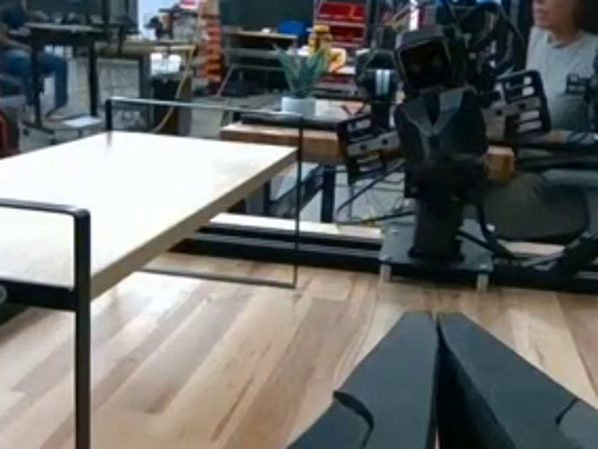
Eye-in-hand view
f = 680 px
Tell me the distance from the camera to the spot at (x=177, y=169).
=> The depth is 55.8 cm.
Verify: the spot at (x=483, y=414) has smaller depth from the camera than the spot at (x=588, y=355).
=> yes
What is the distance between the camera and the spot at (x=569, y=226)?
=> I'd say 75.6 cm.
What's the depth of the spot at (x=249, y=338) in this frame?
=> It's roughly 60.1 cm from the lens.
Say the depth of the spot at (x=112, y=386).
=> Depth: 51.6 cm.
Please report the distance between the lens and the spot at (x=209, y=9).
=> The spot at (x=209, y=9) sits about 495.8 cm away.
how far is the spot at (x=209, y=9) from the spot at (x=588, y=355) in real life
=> 475.9 cm
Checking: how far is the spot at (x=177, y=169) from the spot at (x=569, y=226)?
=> 45.4 cm
